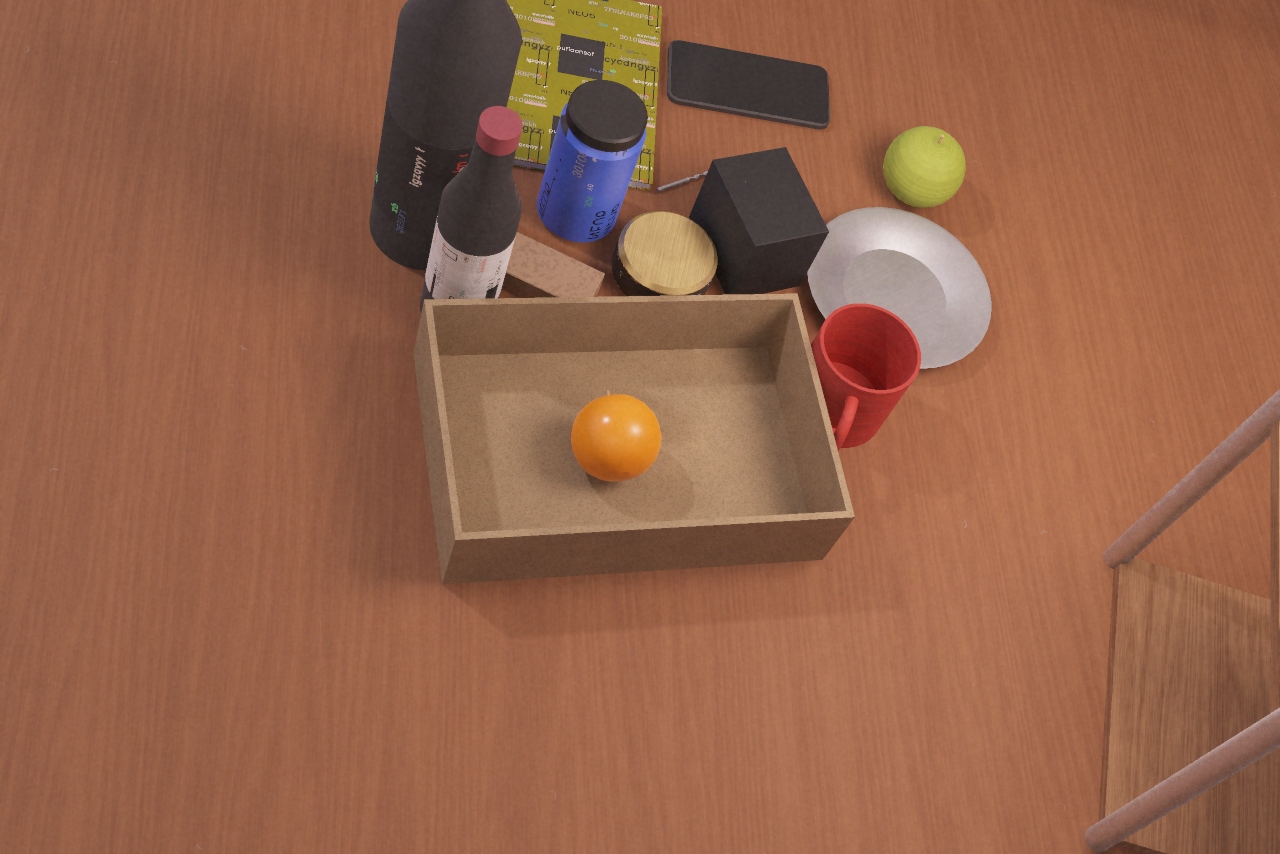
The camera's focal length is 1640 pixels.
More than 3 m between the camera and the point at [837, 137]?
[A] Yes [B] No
B
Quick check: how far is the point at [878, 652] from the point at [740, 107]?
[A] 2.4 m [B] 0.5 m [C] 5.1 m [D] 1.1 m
B
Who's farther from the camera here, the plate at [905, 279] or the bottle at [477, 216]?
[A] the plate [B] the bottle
A
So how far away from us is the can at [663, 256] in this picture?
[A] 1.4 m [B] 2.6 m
A
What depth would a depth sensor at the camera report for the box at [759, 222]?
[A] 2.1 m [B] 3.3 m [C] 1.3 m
C
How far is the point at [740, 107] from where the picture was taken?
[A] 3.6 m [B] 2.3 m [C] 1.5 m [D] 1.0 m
C
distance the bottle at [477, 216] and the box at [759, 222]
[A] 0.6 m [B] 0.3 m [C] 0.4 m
B
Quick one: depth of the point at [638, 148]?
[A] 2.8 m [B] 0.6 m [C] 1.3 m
C
